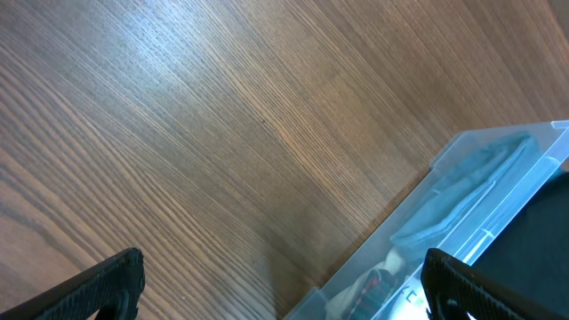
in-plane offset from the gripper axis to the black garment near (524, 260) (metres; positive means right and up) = [0.218, -0.124]
